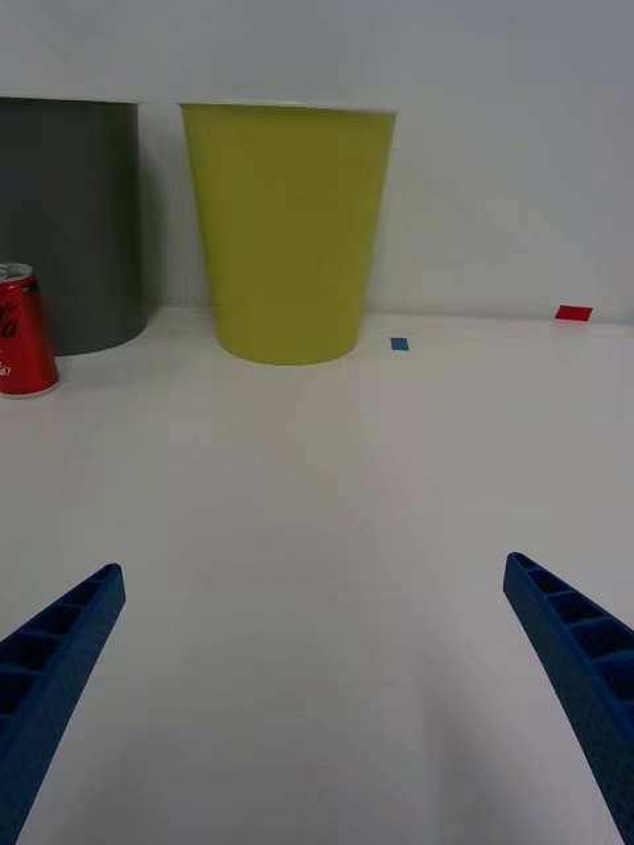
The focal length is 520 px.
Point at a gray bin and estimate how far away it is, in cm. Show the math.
Pixel: (66, 217)
Endpoints: (64, 100), (76, 353)
Size in pixels = √((76 - 64)² + (353 - 100)²) = 253 px
True size ≈ 22.8 cm
Distance = focal length · true size / size in pixels = 520 · 22.8 / 253 = 46.9 cm
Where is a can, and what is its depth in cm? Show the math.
Pixel: (23, 329)
Endpoints: (29, 266), (29, 395)
Size in pixels = 395 - 266 = 129 px
True size ≈ 10.9 cm
Distance = focal length · true size / size in pixels = 520 · 10.9 / 129 = 43.9 cm
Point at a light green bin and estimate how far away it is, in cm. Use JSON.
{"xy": [288, 225], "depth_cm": 44.4}
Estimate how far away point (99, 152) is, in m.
0.453
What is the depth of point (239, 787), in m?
0.197
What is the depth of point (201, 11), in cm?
51.2
